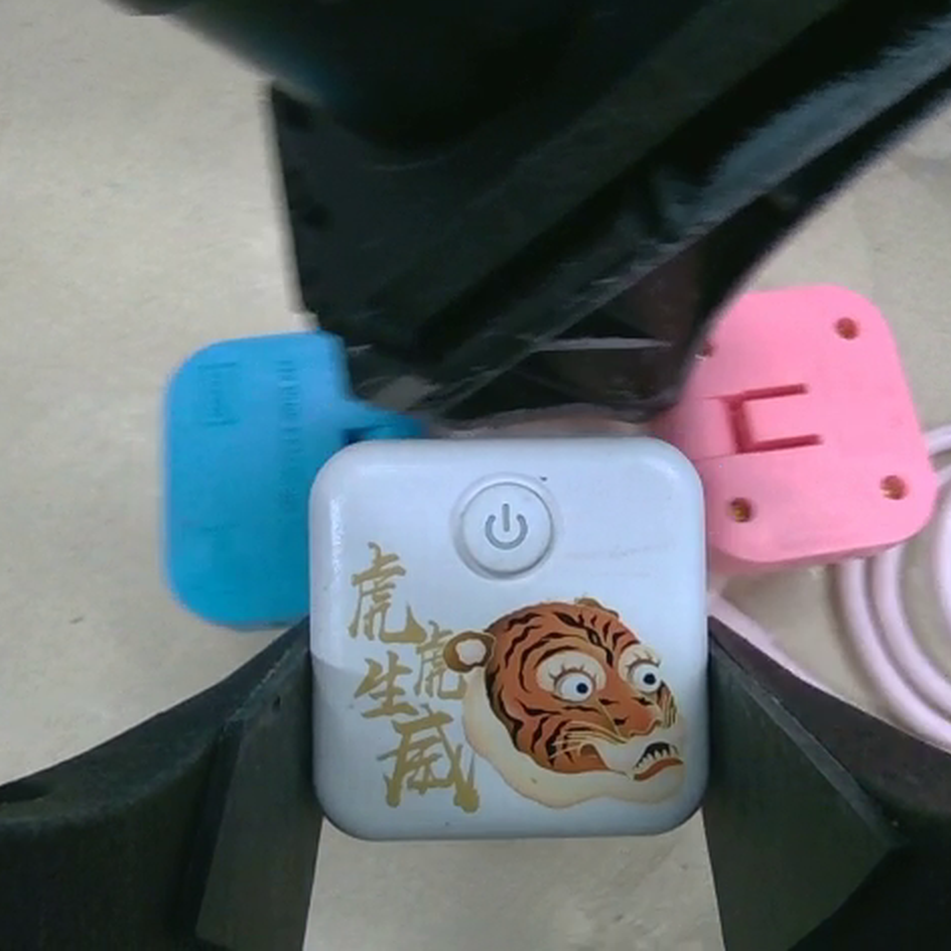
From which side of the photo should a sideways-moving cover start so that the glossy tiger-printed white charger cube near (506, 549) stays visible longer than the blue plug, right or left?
Left.

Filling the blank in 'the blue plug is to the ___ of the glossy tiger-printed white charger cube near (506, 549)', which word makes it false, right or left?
Right.

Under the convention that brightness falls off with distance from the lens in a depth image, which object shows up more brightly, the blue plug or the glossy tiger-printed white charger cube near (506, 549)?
The glossy tiger-printed white charger cube.

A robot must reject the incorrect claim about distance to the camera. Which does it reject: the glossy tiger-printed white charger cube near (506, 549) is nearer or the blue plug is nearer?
The blue plug is nearer.

